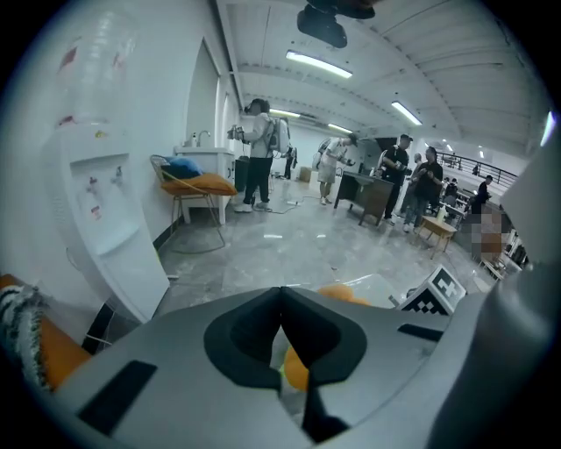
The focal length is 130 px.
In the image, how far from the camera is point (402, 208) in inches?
84.67

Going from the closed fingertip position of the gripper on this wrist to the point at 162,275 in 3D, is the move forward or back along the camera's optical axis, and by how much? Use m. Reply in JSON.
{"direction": "forward", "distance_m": 0.478}

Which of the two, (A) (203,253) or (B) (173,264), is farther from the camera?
(A) (203,253)

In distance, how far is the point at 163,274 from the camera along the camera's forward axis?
0.59 m

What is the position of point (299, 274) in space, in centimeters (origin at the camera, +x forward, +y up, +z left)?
(98.1, -41.5, -15.7)

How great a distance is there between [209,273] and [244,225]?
32.57 inches

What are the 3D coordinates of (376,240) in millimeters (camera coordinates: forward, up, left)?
(1837, -310, -1555)

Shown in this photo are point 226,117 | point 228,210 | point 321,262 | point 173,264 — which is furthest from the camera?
point 226,117

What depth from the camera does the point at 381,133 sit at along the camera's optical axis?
3587 mm

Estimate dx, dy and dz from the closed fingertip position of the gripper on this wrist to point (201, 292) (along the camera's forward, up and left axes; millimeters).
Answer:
(568, -375, 475)

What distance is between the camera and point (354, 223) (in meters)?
2.47

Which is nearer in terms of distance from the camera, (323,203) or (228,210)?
(228,210)

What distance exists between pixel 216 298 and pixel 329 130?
21.206 ft

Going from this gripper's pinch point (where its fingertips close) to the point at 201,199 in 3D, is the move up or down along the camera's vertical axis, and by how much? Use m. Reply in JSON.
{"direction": "up", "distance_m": 0.290}

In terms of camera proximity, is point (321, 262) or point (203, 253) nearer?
point (203, 253)

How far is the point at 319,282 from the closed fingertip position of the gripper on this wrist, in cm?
96.2

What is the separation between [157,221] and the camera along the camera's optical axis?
2.877 feet

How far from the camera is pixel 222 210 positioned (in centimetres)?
143.3

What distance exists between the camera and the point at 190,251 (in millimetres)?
989

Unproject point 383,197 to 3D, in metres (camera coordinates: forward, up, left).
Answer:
(1.758, 0.370, -1.638)

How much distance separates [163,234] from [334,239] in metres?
1.88

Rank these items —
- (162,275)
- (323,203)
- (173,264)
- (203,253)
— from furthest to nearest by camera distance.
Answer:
(323,203) > (203,253) > (173,264) > (162,275)

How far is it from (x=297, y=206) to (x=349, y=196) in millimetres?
1122

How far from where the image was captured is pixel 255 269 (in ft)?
3.14

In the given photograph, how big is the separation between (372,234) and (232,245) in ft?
7.34

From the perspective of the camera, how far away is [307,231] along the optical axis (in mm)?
1728

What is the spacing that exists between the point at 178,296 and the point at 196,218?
115.6 centimetres
